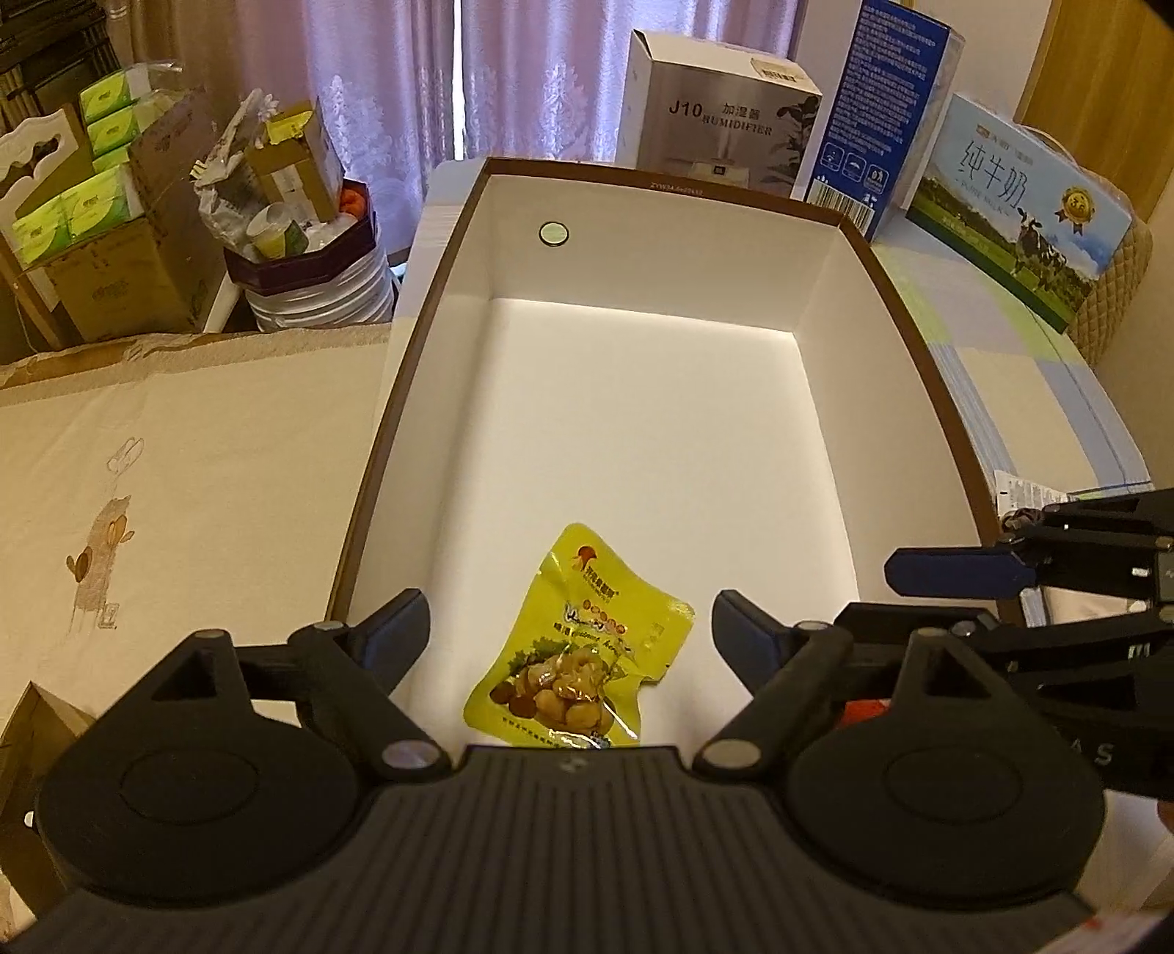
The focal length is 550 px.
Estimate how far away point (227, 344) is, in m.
0.732
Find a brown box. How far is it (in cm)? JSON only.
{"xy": [299, 170], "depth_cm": 72.5}
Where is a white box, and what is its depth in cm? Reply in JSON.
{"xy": [706, 111], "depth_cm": 32.7}
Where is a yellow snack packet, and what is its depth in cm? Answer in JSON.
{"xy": [593, 634], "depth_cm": 24.6}
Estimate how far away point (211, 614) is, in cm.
49.6
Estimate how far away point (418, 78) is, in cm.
107.9
